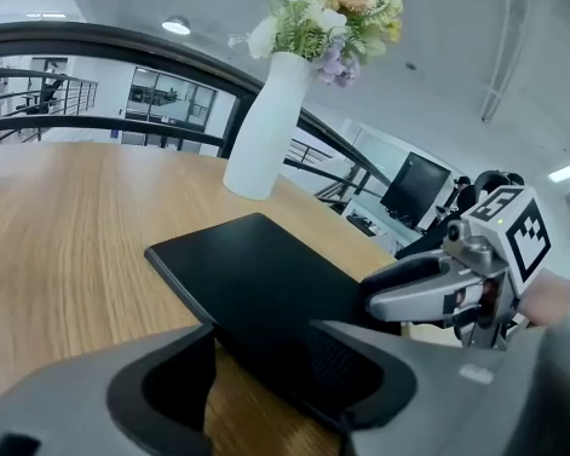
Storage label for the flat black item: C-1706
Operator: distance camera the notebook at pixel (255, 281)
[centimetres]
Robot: About 12.0 centimeters
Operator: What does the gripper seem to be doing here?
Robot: It seems to be gripping or handling a flat black object on the table.
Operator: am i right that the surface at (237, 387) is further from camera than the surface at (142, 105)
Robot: No
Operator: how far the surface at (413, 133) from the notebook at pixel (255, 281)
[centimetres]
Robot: About 475.3 centimeters
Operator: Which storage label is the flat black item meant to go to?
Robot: C-1706
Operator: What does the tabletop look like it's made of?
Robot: Wood or a wood-look material
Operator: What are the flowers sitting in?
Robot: The flowers are in a white vase.
